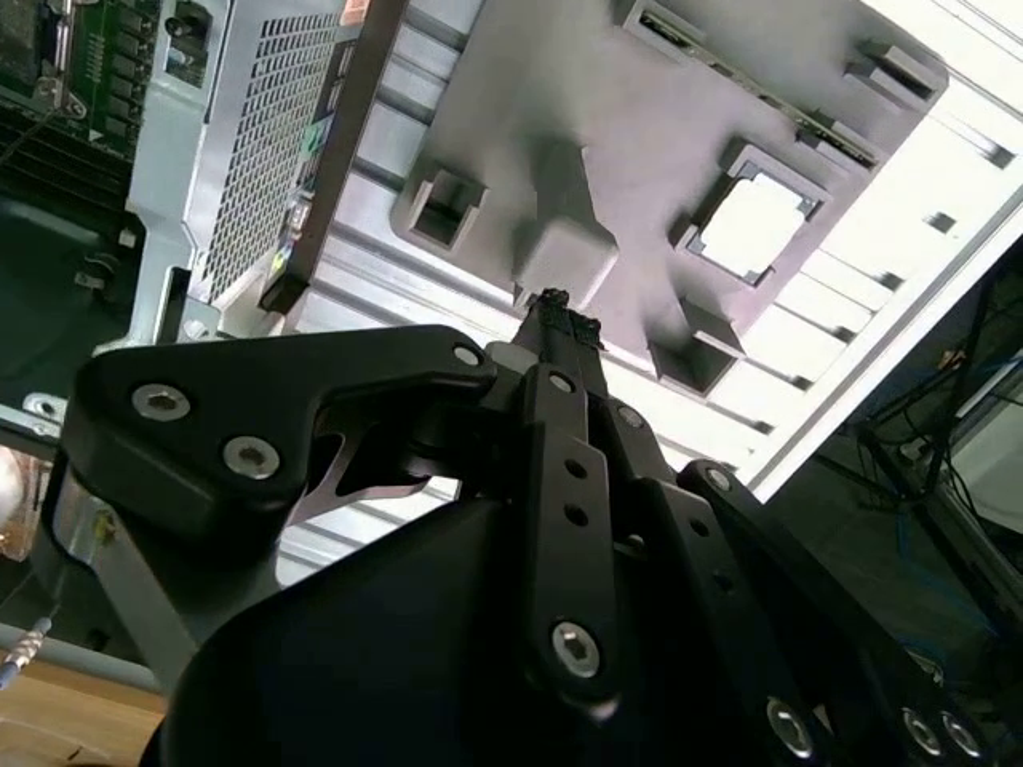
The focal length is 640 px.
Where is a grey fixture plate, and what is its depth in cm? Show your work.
Pixel: (549, 71)
Edges: (470, 40), (834, 222)
Apparent size = √((834 − 470)² + (222 − 40)²) = 407 px
True size ≈ 21.6 cm
Distance from the camera = focal length × true size ÷ apparent size = 640 × 21.6 ÷ 407 = 34.0 cm
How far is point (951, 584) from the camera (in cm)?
166.1
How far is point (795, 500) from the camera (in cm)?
152.1
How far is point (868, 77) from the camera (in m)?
0.286
